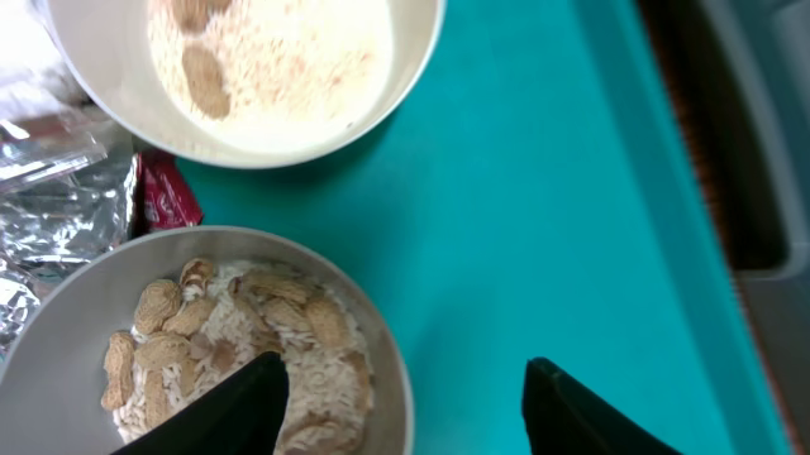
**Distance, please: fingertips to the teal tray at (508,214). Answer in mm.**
104

